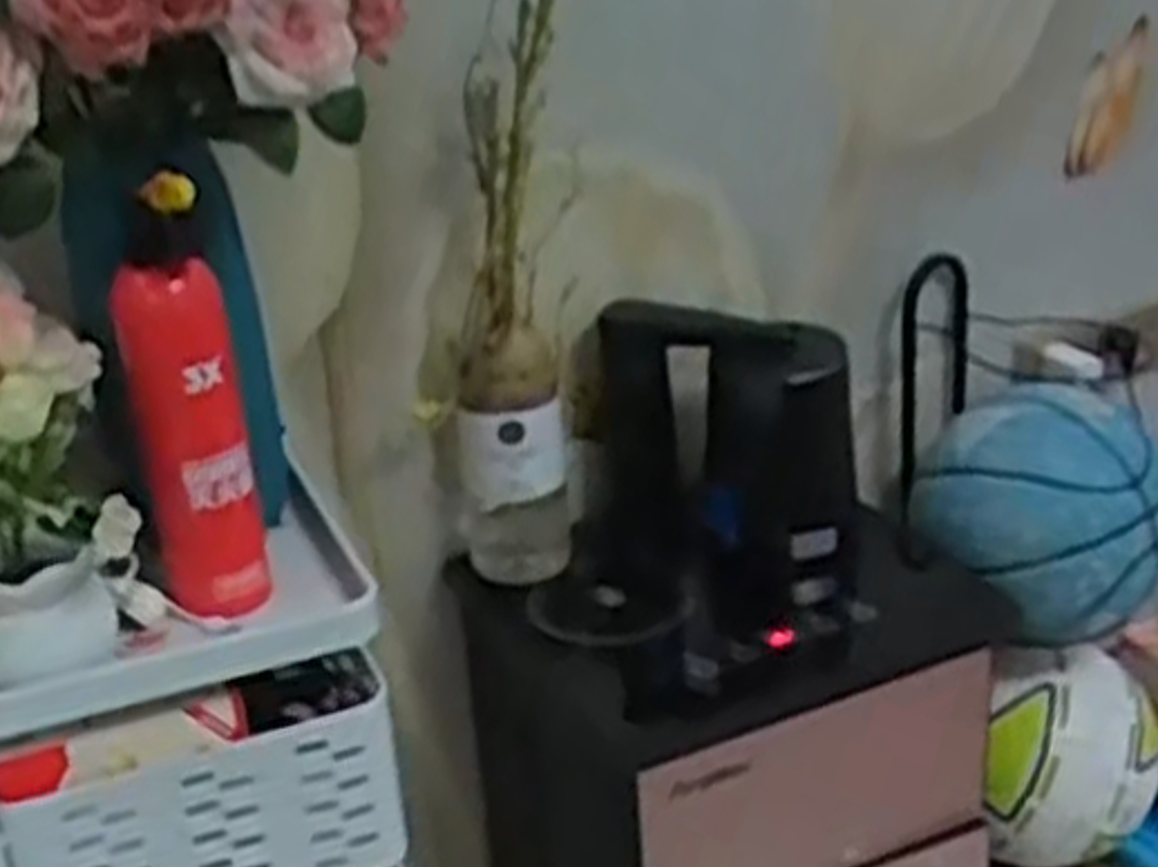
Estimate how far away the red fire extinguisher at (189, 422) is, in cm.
106.3
